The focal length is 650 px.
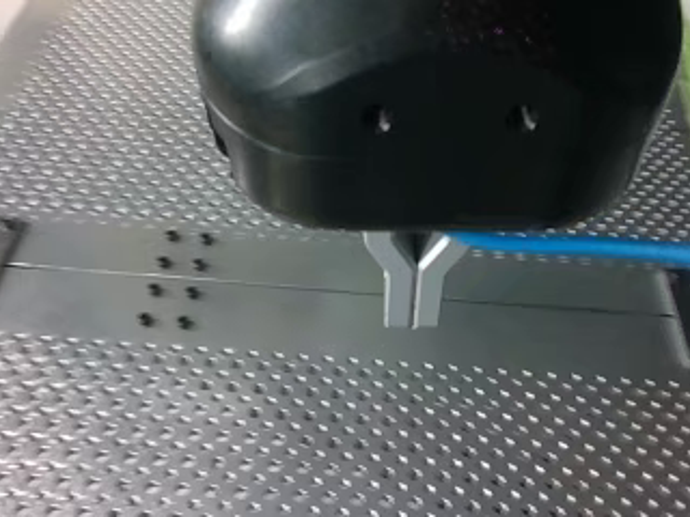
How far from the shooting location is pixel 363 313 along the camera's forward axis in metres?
0.55

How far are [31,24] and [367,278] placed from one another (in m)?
0.53

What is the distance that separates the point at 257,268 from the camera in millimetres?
573

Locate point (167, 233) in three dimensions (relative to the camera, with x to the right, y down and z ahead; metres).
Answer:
(-0.159, -0.022, 0.592)

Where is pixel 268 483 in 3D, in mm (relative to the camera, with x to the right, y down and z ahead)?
(-53, 156, 452)

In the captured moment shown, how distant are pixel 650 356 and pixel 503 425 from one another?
0.15 meters

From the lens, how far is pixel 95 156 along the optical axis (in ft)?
2.14

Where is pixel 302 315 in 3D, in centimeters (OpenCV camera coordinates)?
(-3.5, 4.8, 54.4)

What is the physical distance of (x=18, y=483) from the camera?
0.44 m

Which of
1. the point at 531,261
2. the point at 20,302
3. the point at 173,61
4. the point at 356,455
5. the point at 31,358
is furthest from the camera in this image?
the point at 173,61

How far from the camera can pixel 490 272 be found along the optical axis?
0.58 meters

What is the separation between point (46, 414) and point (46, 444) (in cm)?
2.6

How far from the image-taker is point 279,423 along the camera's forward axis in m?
0.48

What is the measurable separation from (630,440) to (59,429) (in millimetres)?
420

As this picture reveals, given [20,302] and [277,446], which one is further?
[20,302]

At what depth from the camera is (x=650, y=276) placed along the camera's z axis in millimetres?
591

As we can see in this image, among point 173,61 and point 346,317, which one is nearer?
point 346,317

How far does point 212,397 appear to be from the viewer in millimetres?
493

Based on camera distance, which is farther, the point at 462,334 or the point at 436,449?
the point at 462,334

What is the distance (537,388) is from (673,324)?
14.6cm

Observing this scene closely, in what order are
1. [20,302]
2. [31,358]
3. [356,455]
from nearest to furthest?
[356,455], [31,358], [20,302]

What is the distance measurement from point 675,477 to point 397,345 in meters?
0.23

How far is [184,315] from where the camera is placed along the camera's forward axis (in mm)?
535
